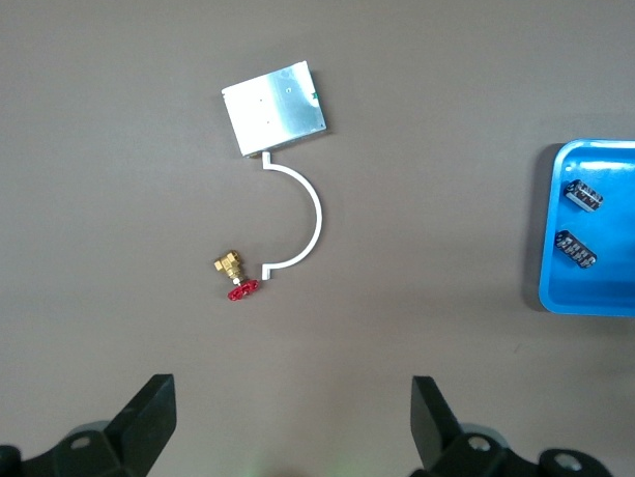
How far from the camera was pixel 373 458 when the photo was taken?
691mm

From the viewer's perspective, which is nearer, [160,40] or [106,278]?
[160,40]

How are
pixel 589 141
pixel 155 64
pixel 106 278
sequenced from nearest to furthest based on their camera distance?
pixel 589 141
pixel 155 64
pixel 106 278

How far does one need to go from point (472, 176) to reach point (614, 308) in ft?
0.984

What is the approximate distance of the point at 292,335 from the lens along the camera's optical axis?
66.7 cm

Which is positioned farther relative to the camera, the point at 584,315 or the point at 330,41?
the point at 584,315

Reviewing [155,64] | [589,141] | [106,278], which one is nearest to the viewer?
[589,141]

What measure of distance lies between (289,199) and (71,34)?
16.41 inches

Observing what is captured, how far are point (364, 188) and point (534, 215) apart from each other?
27.1 centimetres

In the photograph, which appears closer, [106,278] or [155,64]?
[155,64]

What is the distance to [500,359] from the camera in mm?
660

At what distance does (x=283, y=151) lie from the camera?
24.75 inches

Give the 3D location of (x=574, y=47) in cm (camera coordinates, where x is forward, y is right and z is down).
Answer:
(59.4, 38.0, -28.3)

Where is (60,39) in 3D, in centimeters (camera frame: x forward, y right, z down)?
(61.8, -39.5, -30.5)

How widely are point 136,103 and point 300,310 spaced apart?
16.47 inches

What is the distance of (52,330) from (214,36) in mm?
556

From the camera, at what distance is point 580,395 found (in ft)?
2.176

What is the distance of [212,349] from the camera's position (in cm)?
67.5

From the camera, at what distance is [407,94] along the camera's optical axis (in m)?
0.611

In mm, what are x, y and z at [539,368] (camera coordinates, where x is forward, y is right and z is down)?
(660, 369, 217)

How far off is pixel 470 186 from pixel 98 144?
1.937ft

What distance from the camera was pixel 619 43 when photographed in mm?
591

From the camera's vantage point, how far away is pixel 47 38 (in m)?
0.619
